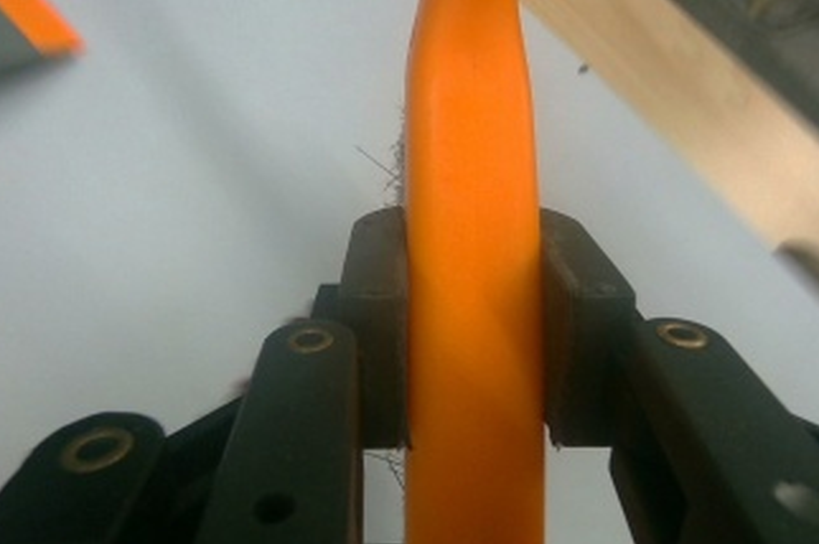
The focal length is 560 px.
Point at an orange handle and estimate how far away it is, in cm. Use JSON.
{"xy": [476, 458], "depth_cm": 8.4}
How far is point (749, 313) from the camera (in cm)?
23.6
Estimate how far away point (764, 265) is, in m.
0.246
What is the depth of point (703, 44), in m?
0.307
